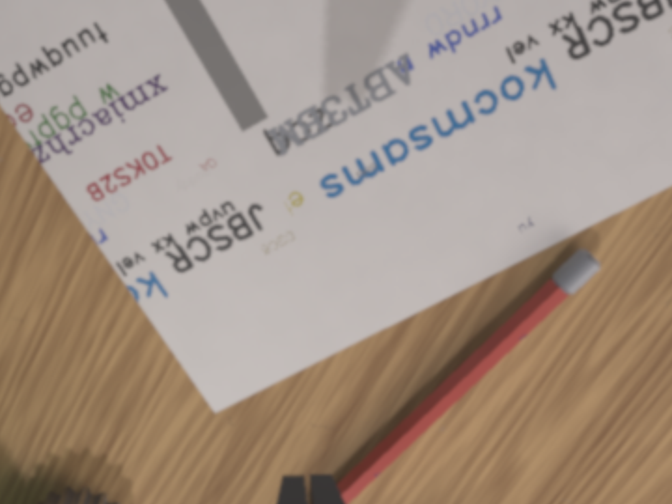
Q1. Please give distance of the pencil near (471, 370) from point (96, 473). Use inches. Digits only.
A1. 4.3

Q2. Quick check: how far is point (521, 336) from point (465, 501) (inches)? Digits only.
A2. 2.3

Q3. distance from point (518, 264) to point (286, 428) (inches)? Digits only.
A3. 3.0

